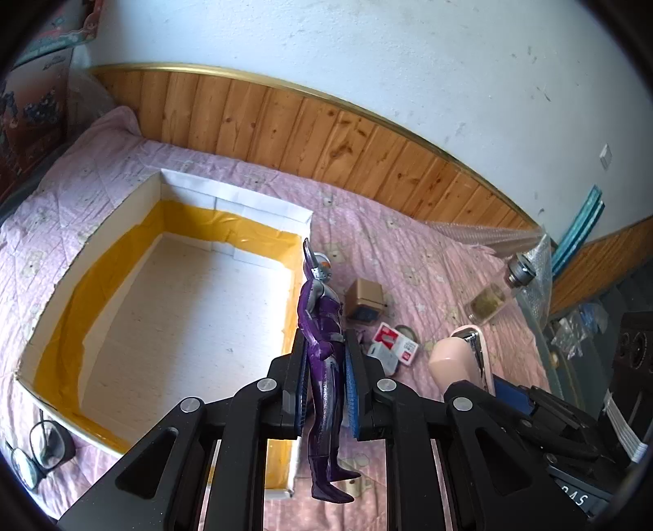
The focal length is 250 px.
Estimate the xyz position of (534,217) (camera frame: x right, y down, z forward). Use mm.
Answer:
(792, -198, 681)

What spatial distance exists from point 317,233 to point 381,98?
14.38 inches

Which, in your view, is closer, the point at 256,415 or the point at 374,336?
the point at 256,415

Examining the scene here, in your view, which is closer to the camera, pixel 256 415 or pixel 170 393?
pixel 256 415

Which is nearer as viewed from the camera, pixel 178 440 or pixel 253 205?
pixel 178 440

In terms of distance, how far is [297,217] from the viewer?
1.046 ft

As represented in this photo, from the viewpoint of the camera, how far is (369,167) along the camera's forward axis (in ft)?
2.007

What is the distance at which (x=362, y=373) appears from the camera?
85 millimetres

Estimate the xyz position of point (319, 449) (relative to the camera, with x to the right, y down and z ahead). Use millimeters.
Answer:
(-2, 78, 91)

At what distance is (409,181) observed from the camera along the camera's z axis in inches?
25.01

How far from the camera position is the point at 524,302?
696 mm

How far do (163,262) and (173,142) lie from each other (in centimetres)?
44.2

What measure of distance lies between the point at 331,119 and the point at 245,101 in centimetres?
21.2

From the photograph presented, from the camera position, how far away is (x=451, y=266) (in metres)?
0.623

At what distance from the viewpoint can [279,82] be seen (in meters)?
0.453

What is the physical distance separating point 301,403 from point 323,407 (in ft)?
0.079

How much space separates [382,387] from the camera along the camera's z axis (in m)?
0.076

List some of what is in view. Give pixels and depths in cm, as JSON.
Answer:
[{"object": "inner walls", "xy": [183, 219], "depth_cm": 32.1}]
